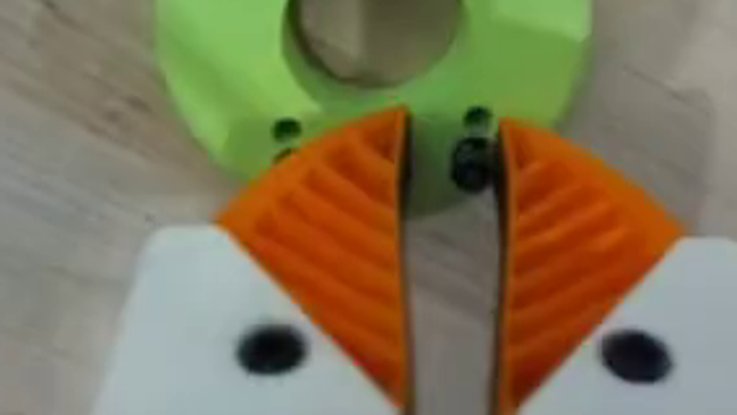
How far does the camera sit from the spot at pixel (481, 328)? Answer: 9.5in
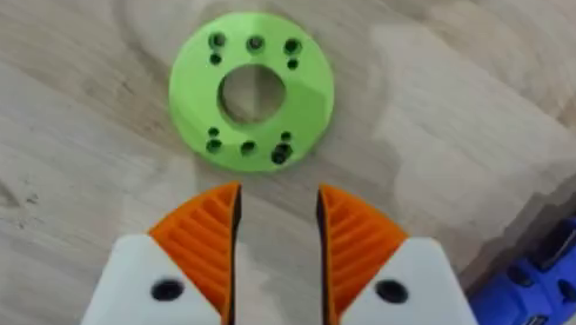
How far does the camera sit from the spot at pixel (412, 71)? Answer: 9.7in
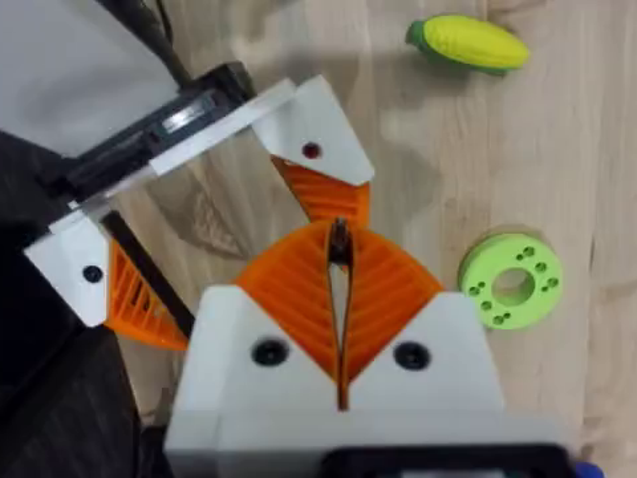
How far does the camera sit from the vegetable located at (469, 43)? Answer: 13.6in
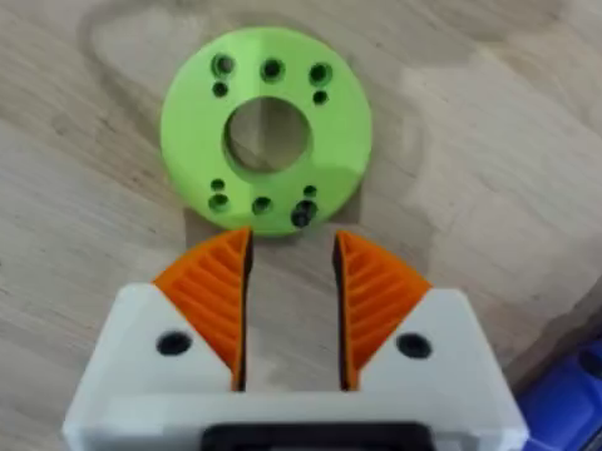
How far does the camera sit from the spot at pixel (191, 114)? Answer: 7.0in
